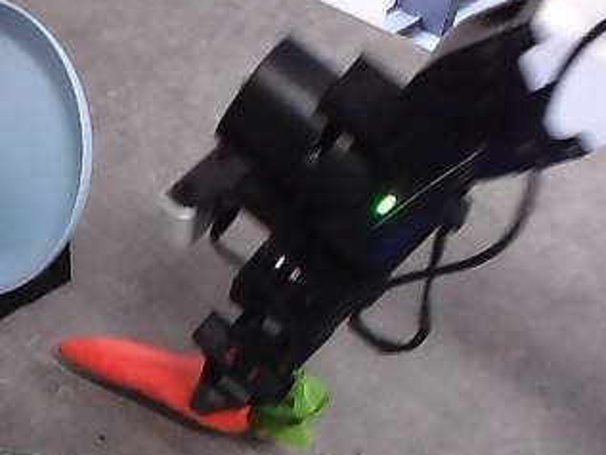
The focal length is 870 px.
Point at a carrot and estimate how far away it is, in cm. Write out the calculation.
Position in the image: (155, 373)
Endpoints: (149, 399), (170, 350)
Apparent size = sqrt((170 - 149)^2 + (399 - 350)^2) = 53 px
Real size: about 3.5 cm
Distance from the camera = focal length * real size / apparent size = 870 * 3.5 / 53 = 57.5 cm
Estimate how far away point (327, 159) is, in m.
0.38
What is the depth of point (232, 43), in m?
0.92
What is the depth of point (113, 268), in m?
0.66
